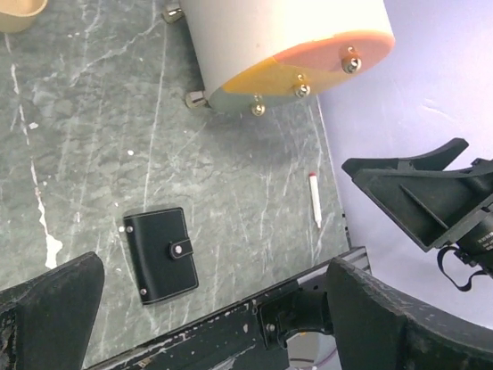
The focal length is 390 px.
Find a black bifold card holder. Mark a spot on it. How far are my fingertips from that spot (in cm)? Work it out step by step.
Where the fingertips would meet: at (213, 261), depth ~ 14.9 cm
Black bifold card holder: at (155, 229), depth ~ 45.8 cm
Forward = object depth - fingertip depth = 45.8 - 14.9 = 30.9 cm
Right of the fingertips ~ -8.1 cm
Down from the fingertips ~ -0.2 cm
Distance = sqrt(forward**2 + right**2 + down**2) = sqrt(30.9**2 + (-8.1)**2 + (-0.2)**2) = 31.9 cm
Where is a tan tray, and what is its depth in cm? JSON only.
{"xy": [3, 20], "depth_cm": 36.1}
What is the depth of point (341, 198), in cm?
84.6
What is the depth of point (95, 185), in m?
0.430
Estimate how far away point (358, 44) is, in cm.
42.5
